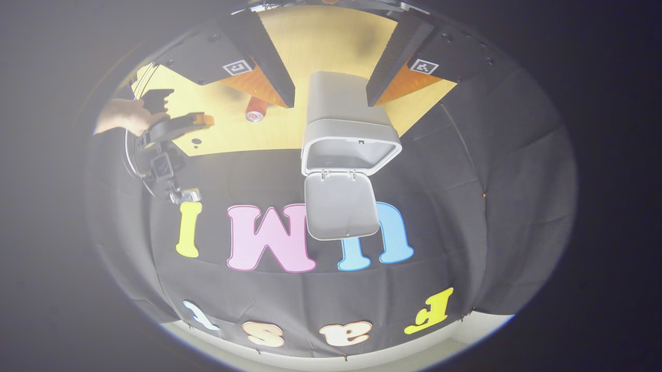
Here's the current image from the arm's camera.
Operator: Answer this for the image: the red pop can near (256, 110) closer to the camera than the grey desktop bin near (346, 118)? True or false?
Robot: false
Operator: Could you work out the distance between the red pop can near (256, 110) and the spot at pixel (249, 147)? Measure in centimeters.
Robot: 39.4
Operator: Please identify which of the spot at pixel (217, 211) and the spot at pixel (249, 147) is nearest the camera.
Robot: spot at pixel (217, 211)
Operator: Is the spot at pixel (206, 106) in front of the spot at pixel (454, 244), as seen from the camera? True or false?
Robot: true
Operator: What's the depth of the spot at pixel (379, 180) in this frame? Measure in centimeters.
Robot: 75.7
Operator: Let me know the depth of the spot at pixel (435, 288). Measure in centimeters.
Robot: 51.6
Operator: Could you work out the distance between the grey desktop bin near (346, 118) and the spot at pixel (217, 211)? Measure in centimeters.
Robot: 66.2
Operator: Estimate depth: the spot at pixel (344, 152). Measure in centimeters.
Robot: 50.8
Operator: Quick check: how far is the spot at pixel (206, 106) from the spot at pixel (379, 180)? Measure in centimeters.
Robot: 82.6
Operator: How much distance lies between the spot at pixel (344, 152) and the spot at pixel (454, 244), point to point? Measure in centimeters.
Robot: 75.1
